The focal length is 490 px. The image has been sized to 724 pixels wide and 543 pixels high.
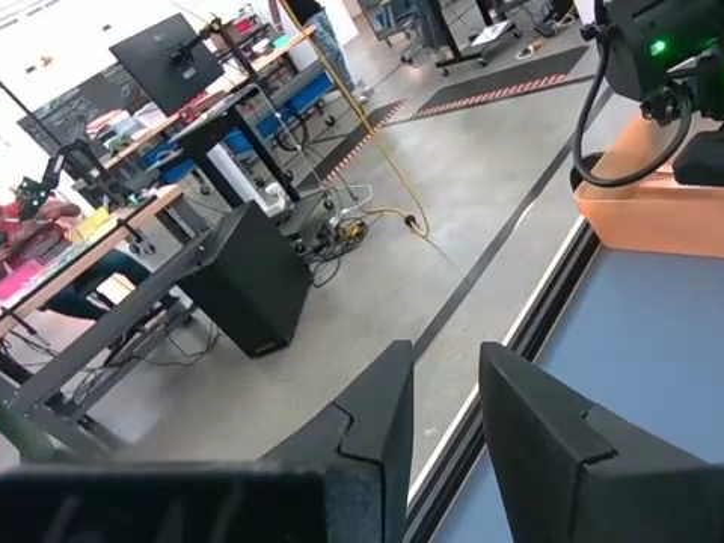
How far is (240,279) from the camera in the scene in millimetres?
2347

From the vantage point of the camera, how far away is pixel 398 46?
554.7cm

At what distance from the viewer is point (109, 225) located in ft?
8.784

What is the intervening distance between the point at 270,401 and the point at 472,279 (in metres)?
1.049

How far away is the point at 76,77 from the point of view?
172.62 inches

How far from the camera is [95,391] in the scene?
2.843 meters

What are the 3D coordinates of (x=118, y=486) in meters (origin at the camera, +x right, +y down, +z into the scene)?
(-0.017, 0.015, 0.036)

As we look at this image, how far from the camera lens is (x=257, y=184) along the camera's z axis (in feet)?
12.827

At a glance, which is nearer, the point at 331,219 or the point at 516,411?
the point at 516,411

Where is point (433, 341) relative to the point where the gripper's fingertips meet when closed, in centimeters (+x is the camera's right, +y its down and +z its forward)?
(26.6, 25.7, 180.5)

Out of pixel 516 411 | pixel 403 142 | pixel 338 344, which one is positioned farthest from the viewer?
pixel 403 142

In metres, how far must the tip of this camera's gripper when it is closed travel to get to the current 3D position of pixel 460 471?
0.314

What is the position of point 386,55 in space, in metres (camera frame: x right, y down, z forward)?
(0.293, -2.468, 5.577)

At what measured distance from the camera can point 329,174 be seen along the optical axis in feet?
13.557

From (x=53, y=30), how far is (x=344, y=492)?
5.409m

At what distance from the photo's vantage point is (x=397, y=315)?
2.175m

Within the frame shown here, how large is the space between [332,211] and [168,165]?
3.553 ft

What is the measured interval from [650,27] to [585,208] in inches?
7.46

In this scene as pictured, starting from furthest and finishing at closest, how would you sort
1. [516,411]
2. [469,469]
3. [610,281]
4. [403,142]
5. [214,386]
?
[403,142] > [214,386] > [610,281] > [469,469] > [516,411]

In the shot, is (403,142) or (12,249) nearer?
(12,249)

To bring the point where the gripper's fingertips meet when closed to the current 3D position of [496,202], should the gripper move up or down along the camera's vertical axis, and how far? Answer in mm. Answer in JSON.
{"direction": "up", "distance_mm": 367}

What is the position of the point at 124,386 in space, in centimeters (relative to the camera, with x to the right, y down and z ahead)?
(-148.8, 72.8, 318.7)

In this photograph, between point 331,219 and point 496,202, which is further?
point 331,219

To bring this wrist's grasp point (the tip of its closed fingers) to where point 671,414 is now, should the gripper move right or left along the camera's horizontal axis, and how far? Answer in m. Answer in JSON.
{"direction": "right", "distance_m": 0.200}

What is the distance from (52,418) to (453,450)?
109.02 inches

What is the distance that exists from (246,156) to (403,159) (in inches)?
49.26

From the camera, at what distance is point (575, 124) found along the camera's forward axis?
2.587 metres
